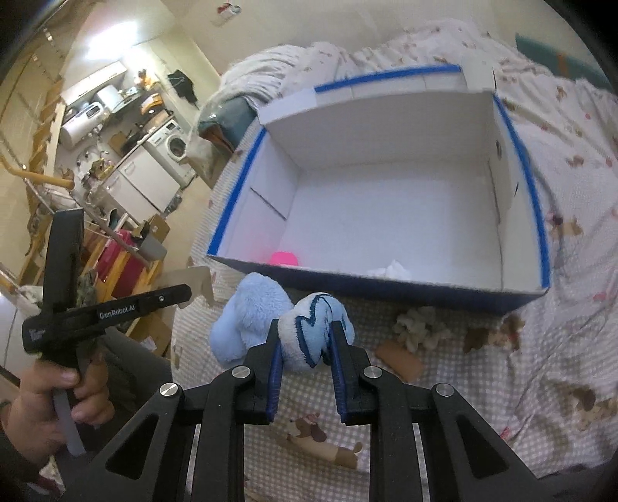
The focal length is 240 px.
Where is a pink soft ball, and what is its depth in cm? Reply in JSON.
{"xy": [282, 256], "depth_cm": 33.6}
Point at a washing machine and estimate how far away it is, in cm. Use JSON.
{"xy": [166, 145], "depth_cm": 225.4}
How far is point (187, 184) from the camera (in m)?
2.60
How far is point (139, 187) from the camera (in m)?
2.01
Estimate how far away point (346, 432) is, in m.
0.18
